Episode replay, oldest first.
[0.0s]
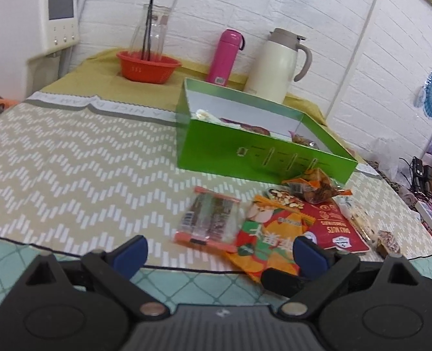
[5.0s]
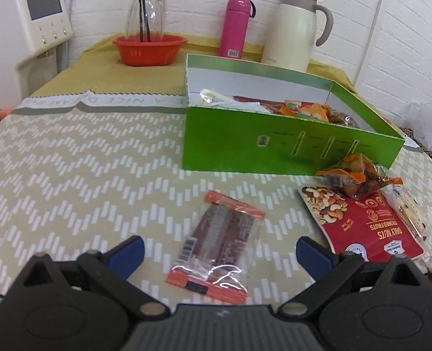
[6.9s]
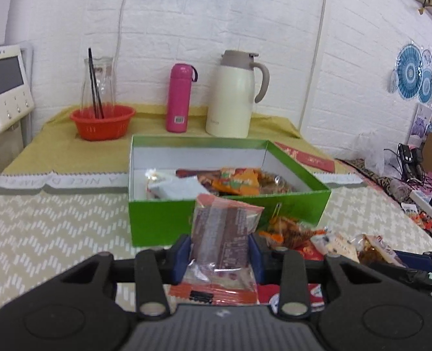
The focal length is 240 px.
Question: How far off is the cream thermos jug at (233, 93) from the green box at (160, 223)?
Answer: 485 millimeters

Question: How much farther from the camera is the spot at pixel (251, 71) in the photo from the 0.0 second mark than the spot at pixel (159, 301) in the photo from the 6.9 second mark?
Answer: 627 millimeters

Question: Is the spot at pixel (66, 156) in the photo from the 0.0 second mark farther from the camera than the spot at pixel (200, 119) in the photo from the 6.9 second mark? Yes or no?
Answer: no

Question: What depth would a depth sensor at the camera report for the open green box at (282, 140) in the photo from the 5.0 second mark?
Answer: 222 millimeters

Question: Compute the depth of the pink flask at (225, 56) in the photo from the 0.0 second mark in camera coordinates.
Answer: 642 millimeters

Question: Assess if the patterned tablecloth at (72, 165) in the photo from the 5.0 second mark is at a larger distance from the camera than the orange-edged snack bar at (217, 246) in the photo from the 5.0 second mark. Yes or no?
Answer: yes

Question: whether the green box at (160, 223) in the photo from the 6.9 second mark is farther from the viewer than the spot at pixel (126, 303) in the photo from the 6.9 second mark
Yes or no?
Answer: yes

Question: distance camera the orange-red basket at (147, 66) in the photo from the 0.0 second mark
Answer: 534 millimeters

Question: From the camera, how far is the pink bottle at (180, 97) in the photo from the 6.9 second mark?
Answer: 646 millimeters

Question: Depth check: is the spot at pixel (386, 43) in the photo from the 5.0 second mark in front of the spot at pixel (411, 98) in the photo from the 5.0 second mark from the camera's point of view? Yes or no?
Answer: yes

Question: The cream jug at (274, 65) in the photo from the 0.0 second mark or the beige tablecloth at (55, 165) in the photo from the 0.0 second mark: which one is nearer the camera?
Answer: the beige tablecloth

